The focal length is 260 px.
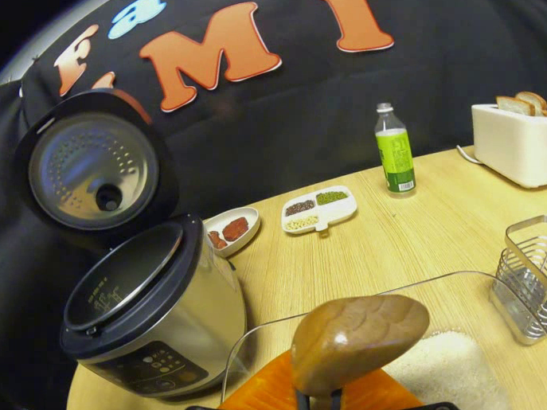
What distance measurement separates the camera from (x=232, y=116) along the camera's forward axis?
657mm

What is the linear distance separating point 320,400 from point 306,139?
674mm

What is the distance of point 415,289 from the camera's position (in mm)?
251

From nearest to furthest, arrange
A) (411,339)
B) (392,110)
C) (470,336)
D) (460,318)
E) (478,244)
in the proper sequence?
1. (411,339)
2. (470,336)
3. (460,318)
4. (478,244)
5. (392,110)

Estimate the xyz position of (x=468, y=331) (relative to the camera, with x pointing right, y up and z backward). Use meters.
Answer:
(0.187, -0.137, -0.164)

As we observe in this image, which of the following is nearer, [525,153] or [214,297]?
[214,297]

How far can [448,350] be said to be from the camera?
151mm

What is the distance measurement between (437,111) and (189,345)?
799mm

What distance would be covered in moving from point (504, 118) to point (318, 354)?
51.9 centimetres

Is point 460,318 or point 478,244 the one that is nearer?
point 460,318

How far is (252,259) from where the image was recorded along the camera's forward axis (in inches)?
18.19

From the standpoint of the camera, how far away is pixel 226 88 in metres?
0.616

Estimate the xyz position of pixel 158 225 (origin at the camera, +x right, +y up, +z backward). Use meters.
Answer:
(-0.171, -0.029, -0.347)

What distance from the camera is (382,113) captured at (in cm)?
40.3

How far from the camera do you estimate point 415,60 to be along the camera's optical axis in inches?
20.11

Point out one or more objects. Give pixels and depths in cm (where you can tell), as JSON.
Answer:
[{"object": "wooden spoon", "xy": [358, 333], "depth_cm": 6.4}, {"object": "clear rice tray", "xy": [521, 389]}]

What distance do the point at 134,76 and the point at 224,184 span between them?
1.652 ft

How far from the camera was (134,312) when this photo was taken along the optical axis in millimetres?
176
